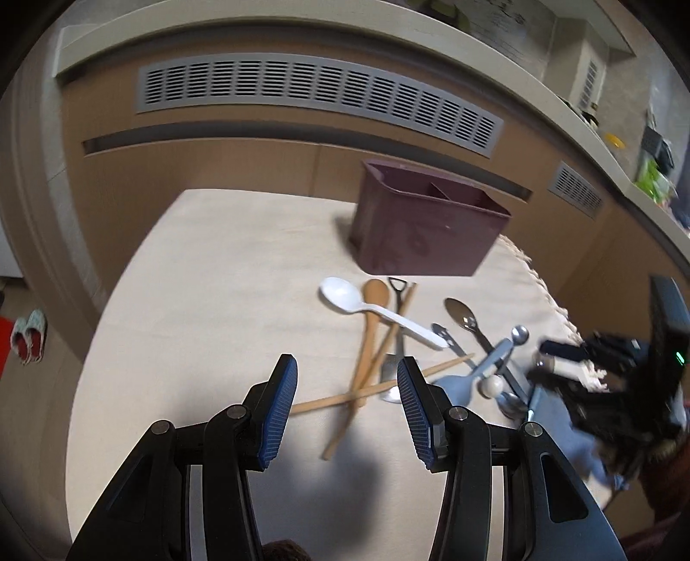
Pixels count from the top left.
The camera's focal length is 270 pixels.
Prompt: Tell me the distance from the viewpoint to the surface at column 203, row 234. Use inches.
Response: Roughly 11.2 in from the viewpoint.

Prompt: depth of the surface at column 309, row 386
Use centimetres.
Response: 19.1 cm, roughly.

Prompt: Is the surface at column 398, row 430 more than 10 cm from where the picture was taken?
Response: Yes

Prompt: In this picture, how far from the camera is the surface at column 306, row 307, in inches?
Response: Estimated at 9.6 in.

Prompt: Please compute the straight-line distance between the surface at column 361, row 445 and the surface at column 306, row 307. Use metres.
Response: Just about 0.131 m.

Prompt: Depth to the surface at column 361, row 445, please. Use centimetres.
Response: The depth is 16.5 cm.

